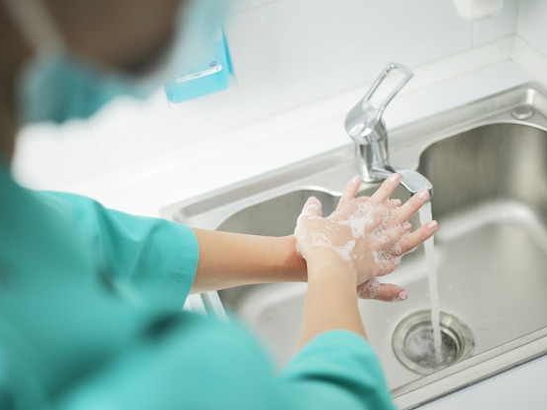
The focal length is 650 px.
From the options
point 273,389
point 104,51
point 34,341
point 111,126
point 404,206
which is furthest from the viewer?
point 111,126

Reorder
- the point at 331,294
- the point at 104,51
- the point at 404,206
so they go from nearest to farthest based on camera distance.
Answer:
the point at 104,51 < the point at 331,294 < the point at 404,206

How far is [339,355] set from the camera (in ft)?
1.77

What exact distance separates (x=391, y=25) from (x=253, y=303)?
550 mm

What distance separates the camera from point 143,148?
116 cm

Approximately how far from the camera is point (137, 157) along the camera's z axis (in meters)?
1.16

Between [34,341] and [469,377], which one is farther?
[469,377]

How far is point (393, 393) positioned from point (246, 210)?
428 millimetres

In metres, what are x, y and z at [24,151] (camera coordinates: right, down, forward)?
(-0.42, -0.09, 1.10)

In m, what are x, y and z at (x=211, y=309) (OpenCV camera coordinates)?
(-0.09, 0.15, 0.95)

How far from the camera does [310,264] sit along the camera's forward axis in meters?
0.79

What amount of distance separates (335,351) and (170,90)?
66 centimetres

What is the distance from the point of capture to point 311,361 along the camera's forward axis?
0.54 meters

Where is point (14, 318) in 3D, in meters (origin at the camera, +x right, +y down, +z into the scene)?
(-0.13, 0.06, 0.33)

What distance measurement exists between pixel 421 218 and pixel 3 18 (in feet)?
2.82

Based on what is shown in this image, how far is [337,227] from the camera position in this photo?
86cm

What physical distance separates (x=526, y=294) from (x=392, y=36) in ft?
1.65

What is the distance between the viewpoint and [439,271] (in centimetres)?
119

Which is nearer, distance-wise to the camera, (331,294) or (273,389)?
(273,389)

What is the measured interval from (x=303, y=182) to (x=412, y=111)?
25 centimetres

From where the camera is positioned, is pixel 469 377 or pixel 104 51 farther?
pixel 469 377

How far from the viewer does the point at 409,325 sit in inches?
44.8

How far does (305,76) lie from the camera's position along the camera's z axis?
3.82ft
